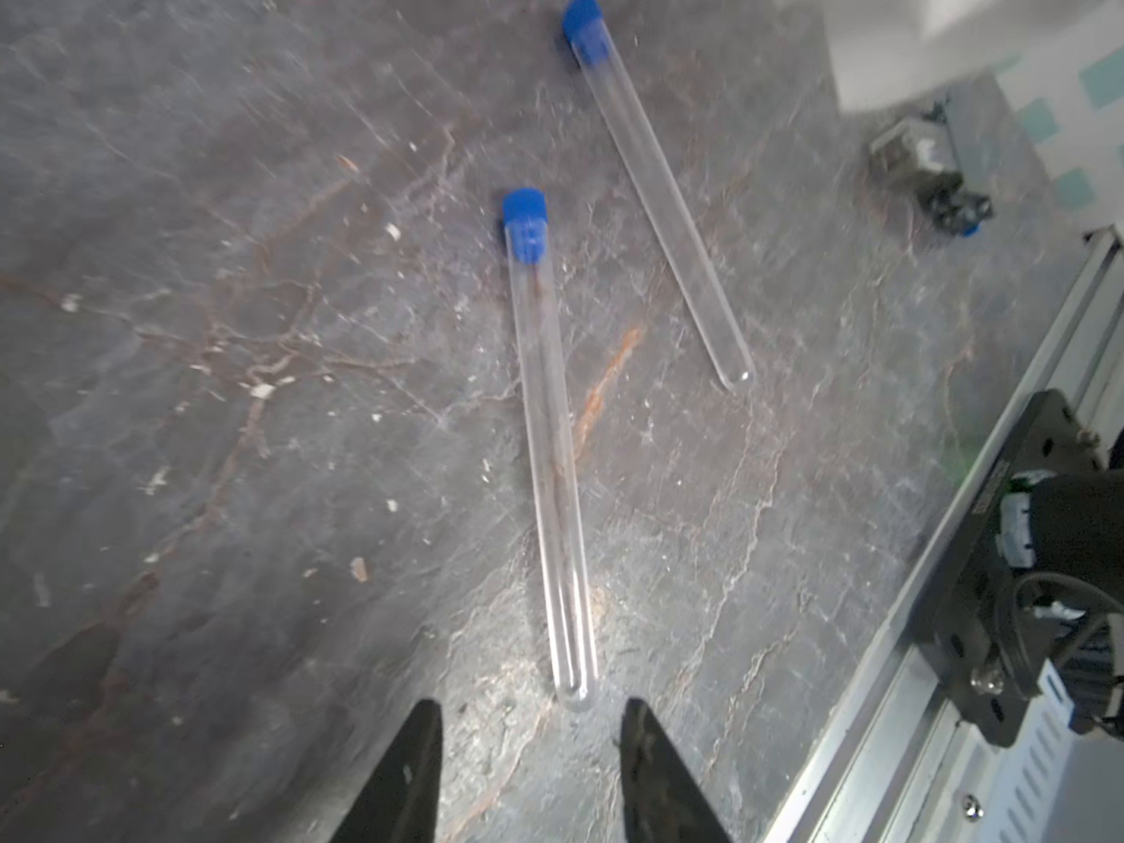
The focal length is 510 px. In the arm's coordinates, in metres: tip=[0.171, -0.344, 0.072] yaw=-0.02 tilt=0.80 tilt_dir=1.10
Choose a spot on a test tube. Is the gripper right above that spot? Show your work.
Test tube: at (527, 222)
Going straight down, the gripper lands at: (443, 675)
Error right in the picture ~ 0.020 m
Error up in the picture ~ 0.134 m
Picture right, in the arm's axes = (cos(yaw), sin(yaw)) = (cos(-0.02), sin(-0.02)) = (1.000, -0.020)
Picture up, in the arm's axes = (-sin(yaw), cos(yaw)) = (0.020, 1.000)
Move = error right * picture right + error up * picture up = 0.020 * (1.000, -0.020) + 0.134 * (0.020, 1.000) = (0.023, 0.134) m
Goal = tip + move = (0.171, -0.344) + (0.023, 0.134) = (0.194, -0.210) m
Length of the move = sqrt(0.023**2 + 0.134**2) = 0.136 m
Lined up (within 0.02 m)? 0.136 >= 0.02, so no
